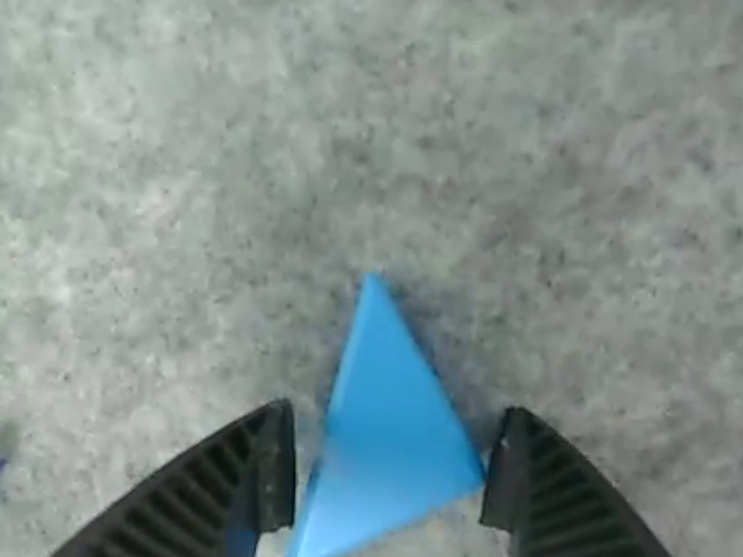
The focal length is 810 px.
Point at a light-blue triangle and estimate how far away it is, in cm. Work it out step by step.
Pixel: (387, 430)
Edges: (326, 425), (483, 467)
Span in the image = √((483 − 326)² + (467 − 425)²) = 163 px
Physical span ≈ 2.3 cm
Depth = focal length × physical span / span in the image = 810 × 2.3 / 163 = 11.4 cm
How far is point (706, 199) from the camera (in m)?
0.11
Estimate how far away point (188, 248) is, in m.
0.12
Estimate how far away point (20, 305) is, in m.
0.13
